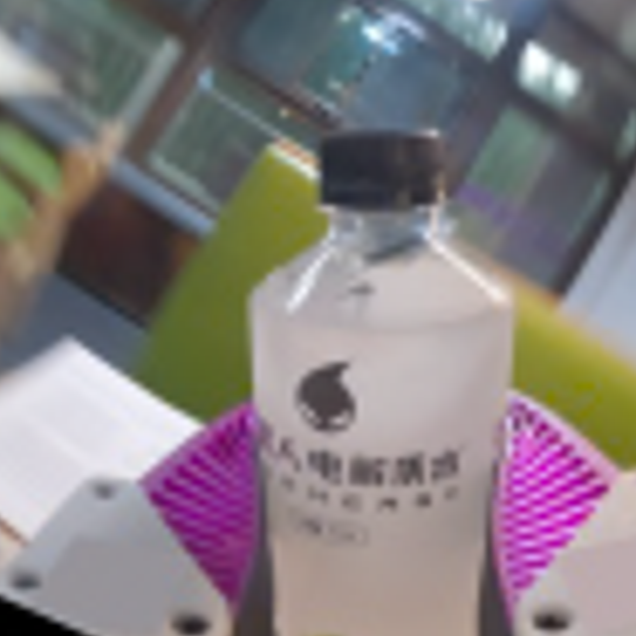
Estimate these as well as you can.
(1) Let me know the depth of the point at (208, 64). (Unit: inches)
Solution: About 105.1 in from the camera.
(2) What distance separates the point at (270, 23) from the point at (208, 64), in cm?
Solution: Around 36.5 cm, point to point.
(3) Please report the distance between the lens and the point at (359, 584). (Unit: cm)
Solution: The camera is 12.0 cm from the point at (359, 584).
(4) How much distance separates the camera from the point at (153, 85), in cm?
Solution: About 267.4 cm from the camera.
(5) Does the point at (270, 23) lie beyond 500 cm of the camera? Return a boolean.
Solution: False
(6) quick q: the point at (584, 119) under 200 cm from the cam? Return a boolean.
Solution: False
